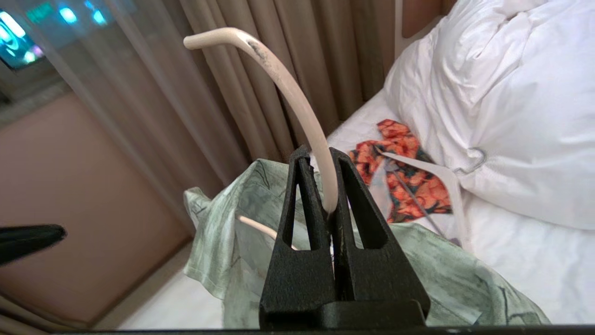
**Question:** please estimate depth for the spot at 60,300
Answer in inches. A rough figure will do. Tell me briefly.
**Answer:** Measured from the camera, the spot at 60,300 is 58 in away.

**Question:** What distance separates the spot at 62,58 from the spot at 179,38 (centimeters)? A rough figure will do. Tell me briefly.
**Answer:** Straight-line distance, the spot at 62,58 to the spot at 179,38: 49 cm.

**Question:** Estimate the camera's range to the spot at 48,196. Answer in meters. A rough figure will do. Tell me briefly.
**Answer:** The spot at 48,196 sits 1.31 m from the camera.

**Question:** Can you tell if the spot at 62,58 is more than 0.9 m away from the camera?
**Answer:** Yes

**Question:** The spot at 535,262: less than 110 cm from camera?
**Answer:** Yes

